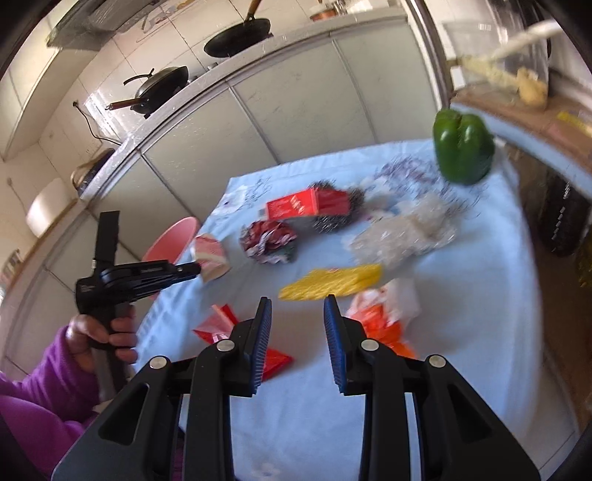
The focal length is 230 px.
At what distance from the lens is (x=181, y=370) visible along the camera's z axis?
0.07 m

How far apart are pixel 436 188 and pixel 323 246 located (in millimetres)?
155

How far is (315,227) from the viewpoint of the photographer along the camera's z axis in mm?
286

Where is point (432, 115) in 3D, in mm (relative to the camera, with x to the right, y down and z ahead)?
(615, -583, 776)

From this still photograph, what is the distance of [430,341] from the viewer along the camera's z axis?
0.14 meters

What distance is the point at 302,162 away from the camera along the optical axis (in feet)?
1.29

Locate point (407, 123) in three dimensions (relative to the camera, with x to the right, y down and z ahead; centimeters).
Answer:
(47.1, -51.4, 78.6)

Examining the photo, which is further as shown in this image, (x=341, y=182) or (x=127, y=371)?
(x=341, y=182)

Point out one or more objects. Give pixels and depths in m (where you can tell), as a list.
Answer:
- green pepper (463,147): 0.170 m
- red wrapper (217,323): 0.211 m
- shelf (518,111)
- orange-white wrapper (380,318): 0.136 m
- steel scourer (333,218)

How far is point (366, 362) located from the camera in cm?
7.3

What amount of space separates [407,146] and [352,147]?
0.58 metres

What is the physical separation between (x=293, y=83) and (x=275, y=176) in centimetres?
45.9

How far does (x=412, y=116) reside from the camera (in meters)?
0.77

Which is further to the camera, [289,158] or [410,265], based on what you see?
[289,158]

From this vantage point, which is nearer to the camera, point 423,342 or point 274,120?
point 423,342

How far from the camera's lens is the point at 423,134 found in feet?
2.72

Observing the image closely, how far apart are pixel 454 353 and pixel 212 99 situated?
824 mm

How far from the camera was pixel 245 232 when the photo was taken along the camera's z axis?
0.29 metres
